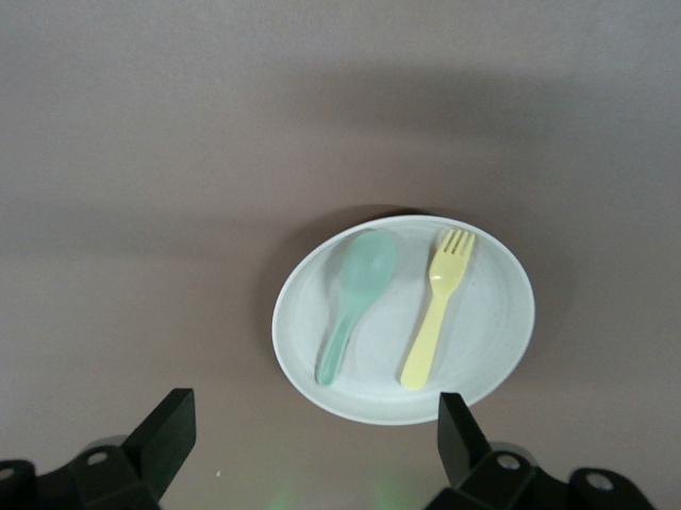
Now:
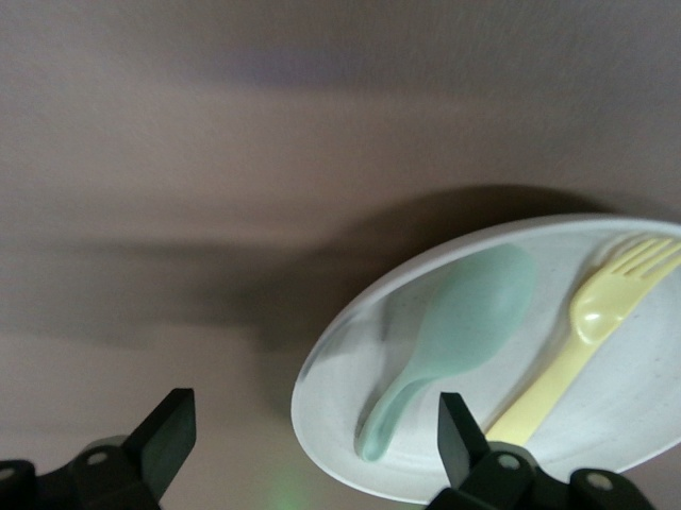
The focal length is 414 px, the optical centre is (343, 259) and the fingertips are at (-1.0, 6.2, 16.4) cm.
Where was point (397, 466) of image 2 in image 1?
[344, 395]
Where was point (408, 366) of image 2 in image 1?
[340, 309]
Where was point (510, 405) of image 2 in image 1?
[413, 346]
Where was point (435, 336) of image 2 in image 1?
[350, 285]
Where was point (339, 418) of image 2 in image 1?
[304, 351]
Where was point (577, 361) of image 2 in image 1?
[438, 309]
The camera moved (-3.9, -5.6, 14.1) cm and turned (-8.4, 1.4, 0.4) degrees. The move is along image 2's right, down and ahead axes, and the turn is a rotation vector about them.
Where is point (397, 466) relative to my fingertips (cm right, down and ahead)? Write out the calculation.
Same point in image 1: (344, 395)
Lens distortion: small
Corrected for the turn = (344, 395) rotated by (8.4, -1.4, -0.4) degrees = (335, 330)
Parallax in y = 330 - 466 = -136 px
Pixels from centre = 330 - 259 = 71 px
Depth = (focal length * move down - pixels from centre * move ahead) / parallax = (414 * (-5.6) - 71 * 14.1) / (-136) = (-2318.4 - 1001.1) / (-136) = -3319.5 / (-136) = 24.4 cm
Right of the camera ~ 3.2 cm
Down from the camera ~ 12.4 cm
Offset = (right, down, depth) - fingertips = (3.2, 12.4, 24.4) - (-1.0, 6.2, 16.4) = (4.2, 6.2, 8.0) cm
If I closed now, would that point be between the fingertips? no
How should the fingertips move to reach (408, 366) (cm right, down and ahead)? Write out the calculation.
Same point in image 1: (340, 309)
Lens distortion: small
Corrected for the turn = (340, 309) rotated by (8.4, -1.4, -0.4) degrees = (330, 248)
Parallax in y = 248 - 366 = -118 px
Pixels from centre = 248 - 259 = -11 px
Depth = (focal length * move down - pixels from centre * move ahead) / parallax = (414 * (-5.6) - (-11) * 14.1) / (-118) = (-2318.4 - (-155.1)) / (-118) = -2163.3 / (-118) = 18.3 cm
Right of the camera = (x - centre x) * depth / focal length = (408 - 343) * 18.3 / 414 = 2.9 cm
Down from the camera = (y - centre y) * depth / focal length = (366 - 259) * 18.3 / 414 = 4.7 cm
Offset = (right, down, depth) - fingertips = (2.9, 4.7, 18.3) - (-1.0, 6.2, 16.4) = (3.9, -1.5, 1.9) cm
If I closed now, would that point be between the fingertips? no
